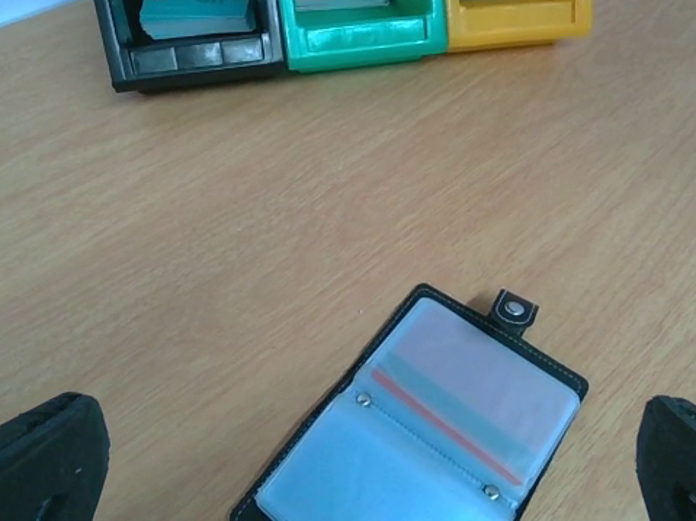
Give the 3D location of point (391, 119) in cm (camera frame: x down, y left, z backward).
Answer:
(-10.3, -3.2, -41.0)

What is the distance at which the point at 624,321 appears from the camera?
0.315 metres

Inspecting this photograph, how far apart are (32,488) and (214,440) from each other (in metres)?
0.209

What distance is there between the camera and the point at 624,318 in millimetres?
316

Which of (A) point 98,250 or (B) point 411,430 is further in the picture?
(A) point 98,250

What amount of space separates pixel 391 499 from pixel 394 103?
27.7cm

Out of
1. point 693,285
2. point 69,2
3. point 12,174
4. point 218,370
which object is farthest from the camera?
point 69,2

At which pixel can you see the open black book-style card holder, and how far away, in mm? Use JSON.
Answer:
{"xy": [416, 465], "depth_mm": 262}

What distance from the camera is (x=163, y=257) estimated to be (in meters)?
0.340

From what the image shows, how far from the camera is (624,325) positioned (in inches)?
12.31

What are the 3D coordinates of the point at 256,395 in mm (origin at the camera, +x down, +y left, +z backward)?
(68, 46, -292)

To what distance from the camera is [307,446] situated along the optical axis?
0.268 m

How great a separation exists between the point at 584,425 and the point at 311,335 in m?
0.146

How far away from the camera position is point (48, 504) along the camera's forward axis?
87 mm

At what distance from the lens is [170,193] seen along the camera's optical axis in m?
0.369

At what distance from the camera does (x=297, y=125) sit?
15.96 inches

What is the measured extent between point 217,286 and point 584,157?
0.262 metres
